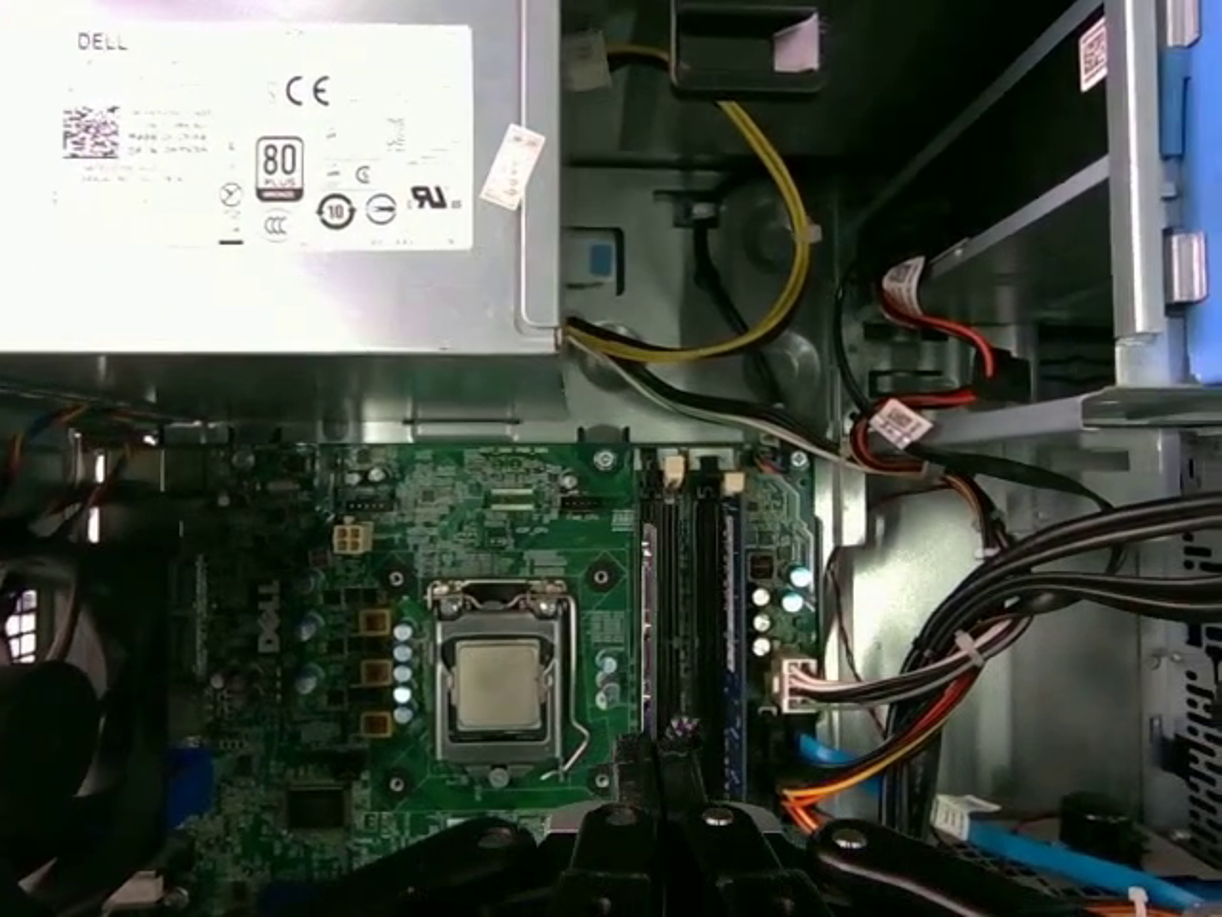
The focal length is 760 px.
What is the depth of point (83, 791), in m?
0.207
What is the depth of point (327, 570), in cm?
27.8
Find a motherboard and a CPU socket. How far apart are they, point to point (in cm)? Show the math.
Motherboard: at (426, 635), depth ≈ 27.8 cm
CPU socket: at (503, 654), depth ≈ 27.4 cm
Difference across the image ≈ 2.9 cm
Depth difference = 27.8 − 27.4 = 0.4 cm
Distance = √(difference across the image² + depth difference²) = √(2.9² + 0.4²) = 2.9 cm
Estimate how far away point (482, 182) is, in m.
0.141
